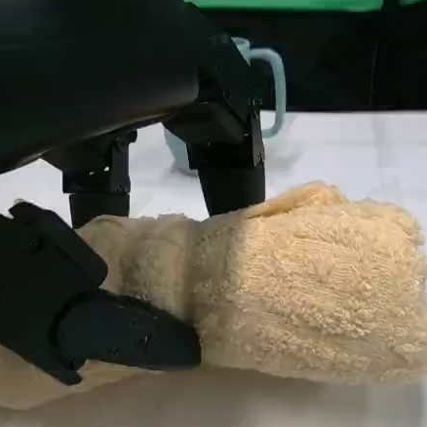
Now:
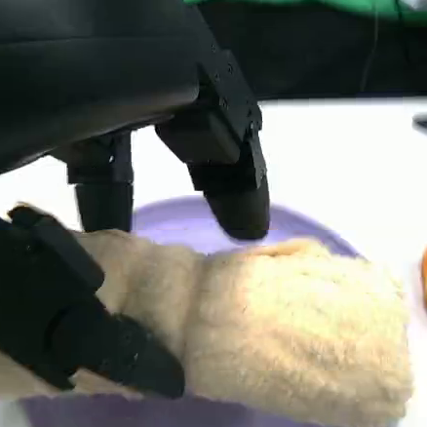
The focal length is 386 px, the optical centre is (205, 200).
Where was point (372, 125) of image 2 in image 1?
out of view
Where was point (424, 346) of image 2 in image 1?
out of view
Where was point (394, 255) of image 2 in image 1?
out of view
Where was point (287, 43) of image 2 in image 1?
out of view
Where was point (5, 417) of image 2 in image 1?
out of view
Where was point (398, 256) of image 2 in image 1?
out of view
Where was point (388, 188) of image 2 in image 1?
out of view
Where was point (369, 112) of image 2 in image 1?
out of view
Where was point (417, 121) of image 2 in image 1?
out of view
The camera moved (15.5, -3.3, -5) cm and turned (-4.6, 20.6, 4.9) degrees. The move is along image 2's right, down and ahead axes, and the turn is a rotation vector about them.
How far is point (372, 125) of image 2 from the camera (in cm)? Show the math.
Match in image 1: out of view, so can't triangulate
Depth by eye ≈ 45.8 cm
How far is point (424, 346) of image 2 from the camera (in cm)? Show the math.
Match in image 1: out of view, so can't triangulate
Depth by eye ≈ 21.3 cm
